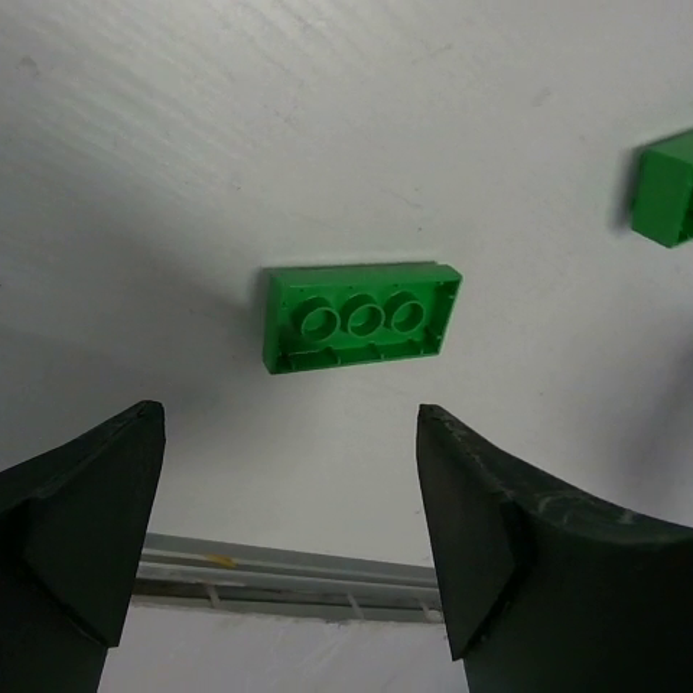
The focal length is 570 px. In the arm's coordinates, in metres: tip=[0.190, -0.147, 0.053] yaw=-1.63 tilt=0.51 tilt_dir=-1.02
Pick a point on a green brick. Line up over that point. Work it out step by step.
Green brick: at (358, 314)
Going straight down, the gripper lands at: (236, 335)
Error right in the image ≈ 0.039 m
Error up in the image ≈ 0.003 m
Image right, in the arm's axes = (cos(yaw), sin(yaw)) = (cos(-1.63), sin(-1.63)) = (-0.059, -0.998)
Image up, in the arm's axes = (-sin(yaw), cos(yaw)) = (0.998, -0.059)
Move = error right × image right + error up × image up = 0.039 × (-0.059, -0.998) + 0.003 × (0.998, -0.059) = (0.001, -0.039) m
Target = tip + move = (0.190, -0.147) + (0.001, -0.039) = (0.191, -0.186) m
Length of the move = √(0.001² + (-0.039)²) = 0.039 m
Lined up before the move (within 0.02 m)? 0.039 ≥ 0.02, so no
